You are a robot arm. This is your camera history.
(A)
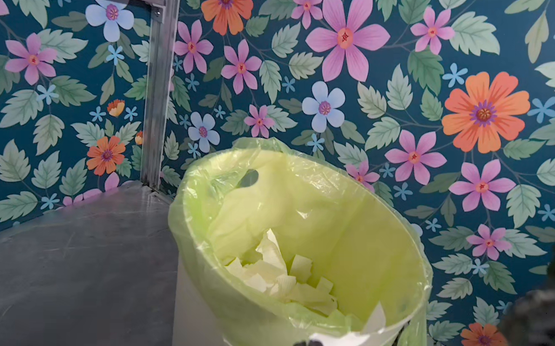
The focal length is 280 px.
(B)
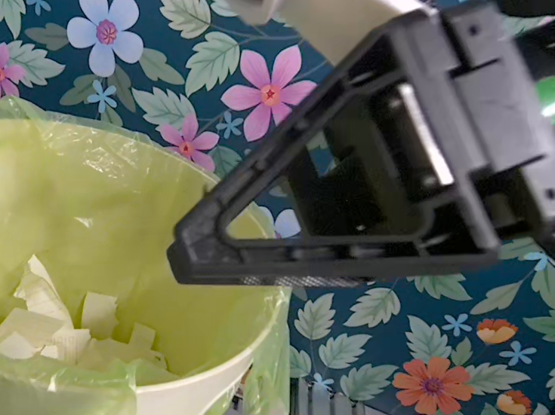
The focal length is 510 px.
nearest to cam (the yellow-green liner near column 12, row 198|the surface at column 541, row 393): yellow-green liner near column 12, row 198
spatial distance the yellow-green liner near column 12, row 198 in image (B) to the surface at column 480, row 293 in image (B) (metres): 0.51
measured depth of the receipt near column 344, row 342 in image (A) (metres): 0.18
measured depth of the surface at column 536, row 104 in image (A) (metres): 0.39
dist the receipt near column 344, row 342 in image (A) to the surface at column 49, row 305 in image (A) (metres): 0.47
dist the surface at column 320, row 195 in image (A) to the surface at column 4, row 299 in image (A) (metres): 0.47
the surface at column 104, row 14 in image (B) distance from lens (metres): 0.51
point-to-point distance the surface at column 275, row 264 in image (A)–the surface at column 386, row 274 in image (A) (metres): 0.16
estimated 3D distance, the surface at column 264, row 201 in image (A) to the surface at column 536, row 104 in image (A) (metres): 0.43
